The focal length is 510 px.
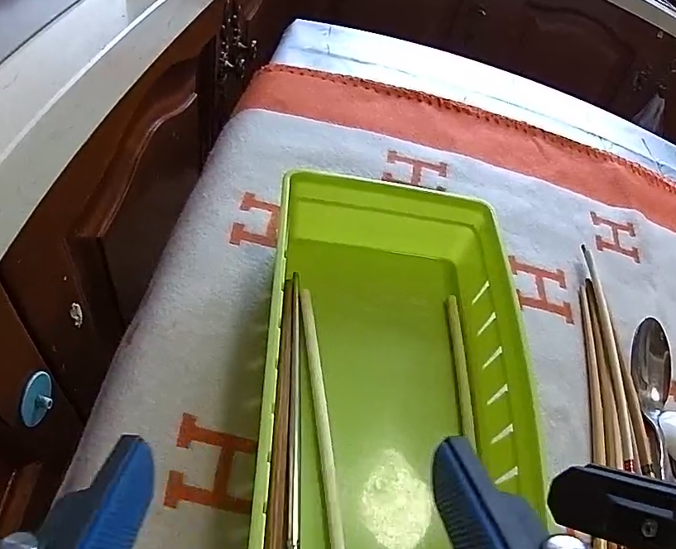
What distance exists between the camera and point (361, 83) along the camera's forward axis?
0.424 meters

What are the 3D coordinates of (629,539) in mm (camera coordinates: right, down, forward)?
(84, 71, 111)

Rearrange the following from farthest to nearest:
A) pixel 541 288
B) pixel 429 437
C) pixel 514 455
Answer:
pixel 541 288, pixel 429 437, pixel 514 455

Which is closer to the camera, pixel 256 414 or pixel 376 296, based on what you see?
pixel 256 414

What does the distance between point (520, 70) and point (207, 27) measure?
0.679m

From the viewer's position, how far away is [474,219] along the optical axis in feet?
0.933

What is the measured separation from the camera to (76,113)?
216mm

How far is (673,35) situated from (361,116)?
2.670 ft

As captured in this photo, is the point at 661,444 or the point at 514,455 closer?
the point at 514,455

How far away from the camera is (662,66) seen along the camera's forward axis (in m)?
0.807

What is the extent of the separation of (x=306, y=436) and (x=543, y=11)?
892mm

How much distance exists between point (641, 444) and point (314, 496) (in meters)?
0.192

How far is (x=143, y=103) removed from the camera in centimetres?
35.2

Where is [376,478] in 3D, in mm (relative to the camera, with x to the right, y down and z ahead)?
(18, 91, 216)

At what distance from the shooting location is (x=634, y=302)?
0.329 metres

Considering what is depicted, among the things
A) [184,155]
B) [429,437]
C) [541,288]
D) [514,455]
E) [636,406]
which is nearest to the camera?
[514,455]

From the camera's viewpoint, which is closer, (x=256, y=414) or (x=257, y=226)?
(x=256, y=414)

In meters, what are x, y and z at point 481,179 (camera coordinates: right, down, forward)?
(0.109, -0.073, 0.373)

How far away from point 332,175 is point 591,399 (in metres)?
0.195

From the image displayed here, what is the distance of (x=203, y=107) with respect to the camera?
1.665ft

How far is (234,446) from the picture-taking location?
213mm

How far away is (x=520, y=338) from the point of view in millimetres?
224

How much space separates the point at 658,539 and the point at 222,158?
321 mm
